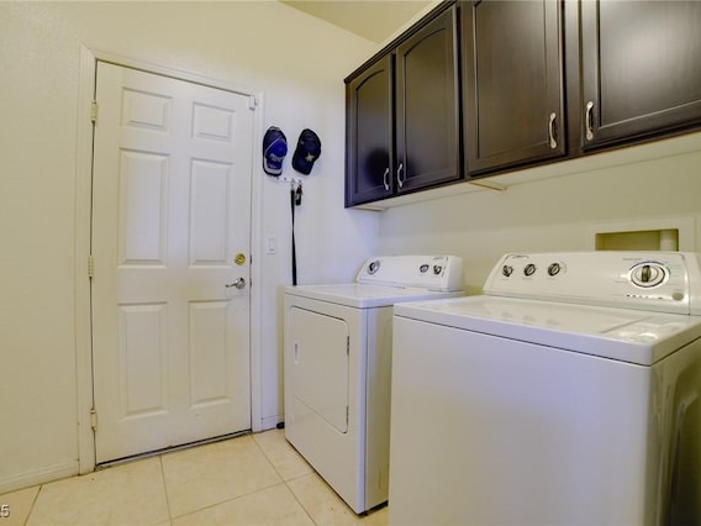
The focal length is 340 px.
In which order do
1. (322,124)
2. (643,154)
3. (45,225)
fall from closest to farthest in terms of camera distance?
(643,154)
(45,225)
(322,124)

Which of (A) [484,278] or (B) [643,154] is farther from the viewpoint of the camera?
(A) [484,278]

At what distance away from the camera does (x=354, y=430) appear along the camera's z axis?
1381mm

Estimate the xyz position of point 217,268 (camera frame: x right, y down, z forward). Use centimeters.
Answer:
(-77, 3, 191)

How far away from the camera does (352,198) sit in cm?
228

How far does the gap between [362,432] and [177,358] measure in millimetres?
1102

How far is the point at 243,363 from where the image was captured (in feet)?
6.52

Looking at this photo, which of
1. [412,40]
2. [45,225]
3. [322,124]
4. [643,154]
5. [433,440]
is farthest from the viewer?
[322,124]

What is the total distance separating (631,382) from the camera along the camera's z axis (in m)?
0.66

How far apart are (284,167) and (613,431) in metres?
1.95

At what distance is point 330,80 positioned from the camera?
232 cm

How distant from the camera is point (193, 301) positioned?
185 centimetres

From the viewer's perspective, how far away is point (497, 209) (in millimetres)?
1800

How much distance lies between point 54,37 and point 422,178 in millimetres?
1871

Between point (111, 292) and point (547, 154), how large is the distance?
6.69 ft

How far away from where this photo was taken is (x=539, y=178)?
161cm

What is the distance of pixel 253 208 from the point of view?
2010 mm

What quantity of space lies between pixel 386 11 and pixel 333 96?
2.00 ft

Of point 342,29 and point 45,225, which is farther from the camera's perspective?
point 342,29

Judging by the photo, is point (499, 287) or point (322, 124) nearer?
point (499, 287)

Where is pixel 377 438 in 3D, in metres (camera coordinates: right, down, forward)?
(0.11, 0.73, 1.41)

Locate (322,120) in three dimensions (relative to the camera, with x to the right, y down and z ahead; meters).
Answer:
(-0.20, -0.97, 2.28)

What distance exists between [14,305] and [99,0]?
1508mm
